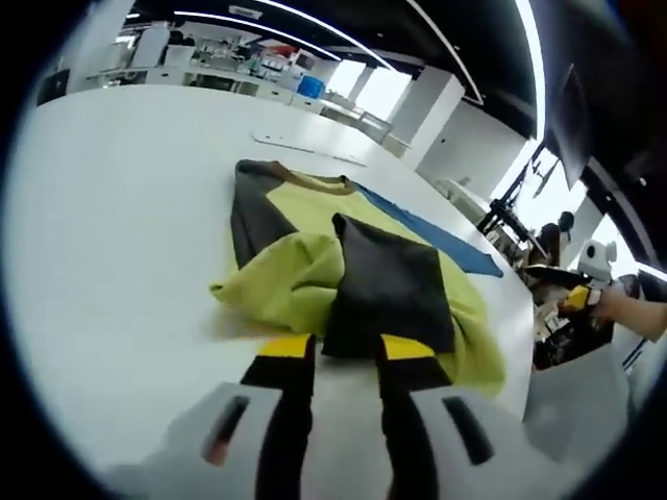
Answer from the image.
> Which is further off, the surface at (422,65) or the yellow-green garment @ (302,275)?
the surface at (422,65)
> Looking at this photo, what's the depth of the blue template @ (438,236)?
~39.3 centimetres
> does the surface at (280,252) exceed 20 centimetres in distance from the camera
True or false?
false
